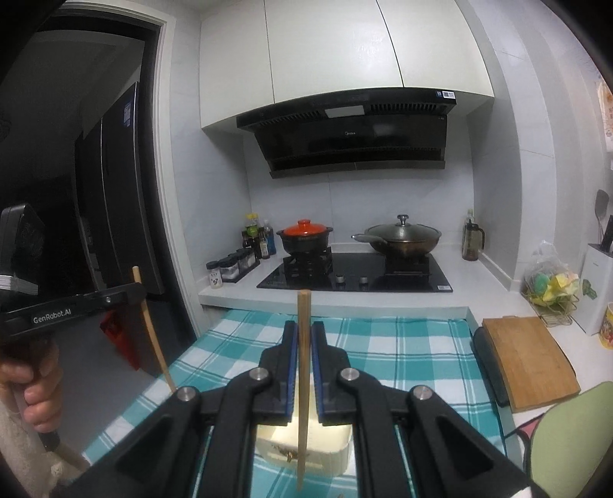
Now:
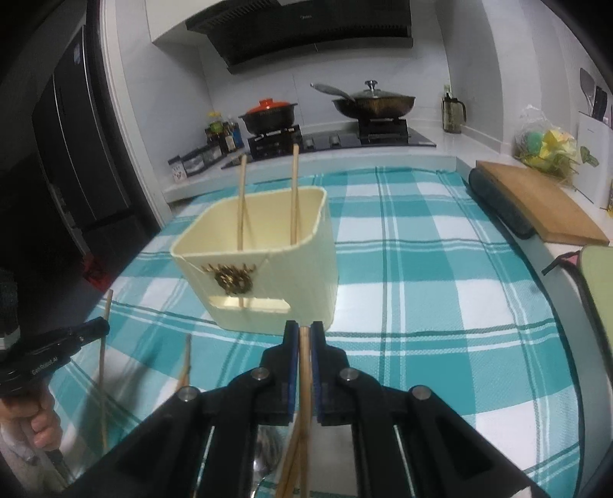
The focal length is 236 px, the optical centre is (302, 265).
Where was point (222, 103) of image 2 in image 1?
[260, 203]
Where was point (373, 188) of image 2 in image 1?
[392, 341]
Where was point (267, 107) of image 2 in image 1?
[305, 233]
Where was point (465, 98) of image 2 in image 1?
[485, 221]
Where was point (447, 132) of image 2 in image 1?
[465, 259]
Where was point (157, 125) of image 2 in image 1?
[199, 224]
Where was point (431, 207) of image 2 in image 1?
[436, 368]
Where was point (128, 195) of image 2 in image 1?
[164, 286]
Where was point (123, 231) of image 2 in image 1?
[151, 309]
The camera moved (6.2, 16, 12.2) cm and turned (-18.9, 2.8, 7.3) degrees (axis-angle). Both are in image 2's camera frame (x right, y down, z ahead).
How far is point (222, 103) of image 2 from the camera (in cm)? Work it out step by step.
Same point in image 1: (260, 203)
Lens distortion: too large to triangulate
Depth: about 100.8 cm
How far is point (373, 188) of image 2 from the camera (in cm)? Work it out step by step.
Same point in image 1: (392, 341)
Lens distortion: too large to triangulate
Depth: about 52.2 cm
